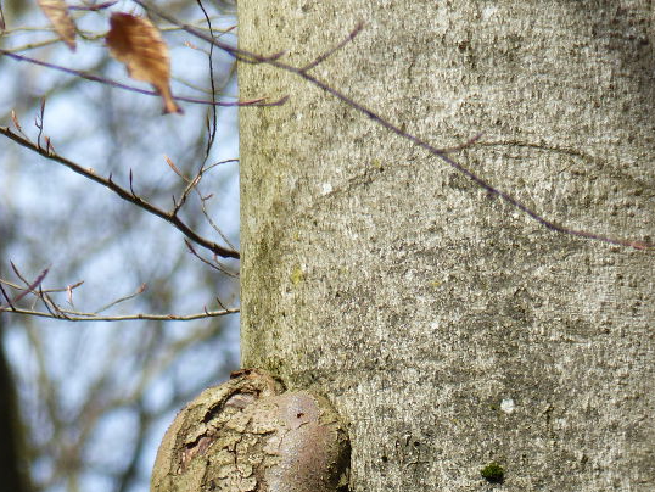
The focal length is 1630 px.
Question: The withered leaf on branch at 141,54 — real length? A rough figure will do.
Answer: approx. 63 mm

Question: the depth at the withered leaf on branch at 141,54? A rough figure will do.
Answer: approx. 861 mm

